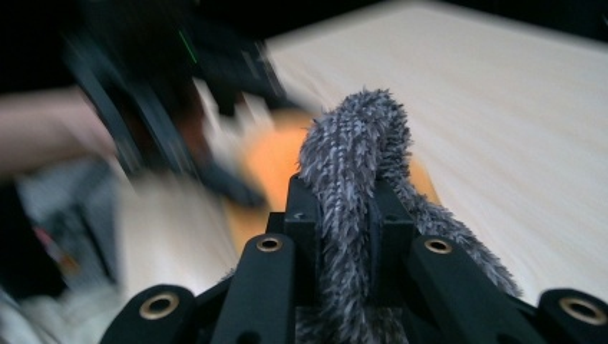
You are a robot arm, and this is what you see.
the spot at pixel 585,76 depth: 36 centimetres
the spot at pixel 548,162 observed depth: 27 centimetres
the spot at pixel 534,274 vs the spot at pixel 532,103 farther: the spot at pixel 532,103
